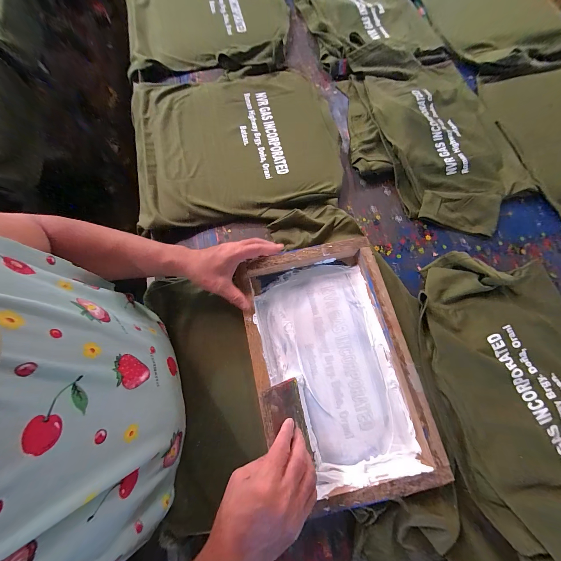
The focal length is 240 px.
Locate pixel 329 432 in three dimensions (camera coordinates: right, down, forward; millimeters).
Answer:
(87, 270, 433)

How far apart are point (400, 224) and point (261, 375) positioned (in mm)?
460

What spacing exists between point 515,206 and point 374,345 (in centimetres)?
50.4

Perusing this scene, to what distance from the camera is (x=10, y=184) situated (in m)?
0.642

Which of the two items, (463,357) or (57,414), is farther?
(463,357)

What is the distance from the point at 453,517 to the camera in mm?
388

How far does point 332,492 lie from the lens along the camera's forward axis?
0.380 m

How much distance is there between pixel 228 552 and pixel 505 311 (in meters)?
0.603

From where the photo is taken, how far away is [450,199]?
578 millimetres

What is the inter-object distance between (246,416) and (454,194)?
0.675m

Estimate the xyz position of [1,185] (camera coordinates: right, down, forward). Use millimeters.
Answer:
(-724, -246, 632)

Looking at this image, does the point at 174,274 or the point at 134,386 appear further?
the point at 174,274

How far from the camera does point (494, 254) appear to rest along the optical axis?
0.555 metres

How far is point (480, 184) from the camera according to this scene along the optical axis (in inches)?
23.45

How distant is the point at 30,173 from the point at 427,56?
1193mm

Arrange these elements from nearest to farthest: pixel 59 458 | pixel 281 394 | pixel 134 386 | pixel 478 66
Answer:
pixel 59 458 → pixel 134 386 → pixel 281 394 → pixel 478 66

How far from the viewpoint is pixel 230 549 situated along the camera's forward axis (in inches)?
10.36

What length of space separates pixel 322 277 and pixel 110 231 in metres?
0.392

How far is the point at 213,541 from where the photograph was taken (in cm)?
27.0

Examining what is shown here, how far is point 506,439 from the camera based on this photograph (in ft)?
1.339

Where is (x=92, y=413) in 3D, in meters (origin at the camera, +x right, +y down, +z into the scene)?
(-0.190, 0.135, 0.246)

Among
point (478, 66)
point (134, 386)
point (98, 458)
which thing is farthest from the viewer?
point (478, 66)

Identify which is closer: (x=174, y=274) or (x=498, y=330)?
(x=174, y=274)
